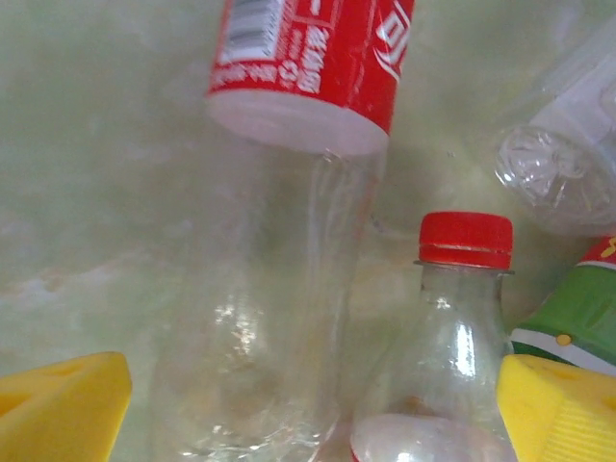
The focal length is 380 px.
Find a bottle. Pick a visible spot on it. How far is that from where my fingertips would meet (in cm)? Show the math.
Where the fingertips would meet: pixel (312, 349), depth ≈ 9.5 cm
Bottle: pixel (306, 69), depth ≈ 10.0 cm
Ahead = object depth - fingertip depth = 10.0 - 9.5 = 0.5 cm
Right of the fingertips ≈ -0.1 cm
Down from the fingertips ≈ -7.2 cm
Straight-line distance = √(ahead² + right² + down²) = √(0.5² + (-0.1)² + (-7.2)²) = 7.2 cm
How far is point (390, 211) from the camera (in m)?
0.162
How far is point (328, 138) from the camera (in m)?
0.110
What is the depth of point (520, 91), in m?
0.167
